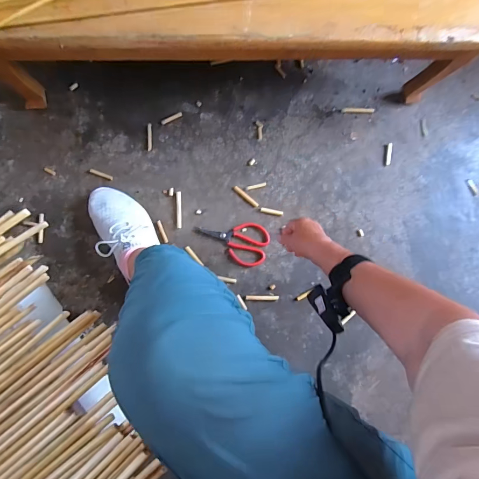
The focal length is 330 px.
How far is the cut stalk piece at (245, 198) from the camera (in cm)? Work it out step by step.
Opposite edges: (233, 186), (258, 207)
Physical size ≈ 7.2 cm
Apparent size = sqrt((258 - 233)^2 + (207 - 186)^2) = 33 px
Depth = focal length * physical size / apparent size = 330 * 7.2 / 33 = 72.0 cm
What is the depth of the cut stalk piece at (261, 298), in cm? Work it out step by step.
Opposite edges: (244, 298), (279, 298)
Physical size ≈ 7.5 cm
Apparent size = 279 - 244 = 35 px
Depth = focal length * physical size / apparent size = 330 * 7.5 / 35 = 70.7 cm
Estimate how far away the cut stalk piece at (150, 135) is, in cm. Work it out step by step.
Opposite edges: (149, 123), (149, 151)
Physical size ≈ 6.3 cm
Apparent size = 151 - 123 = 28 px
Depth = focal length * physical size / apparent size = 330 * 6.3 / 28 = 74.2 cm
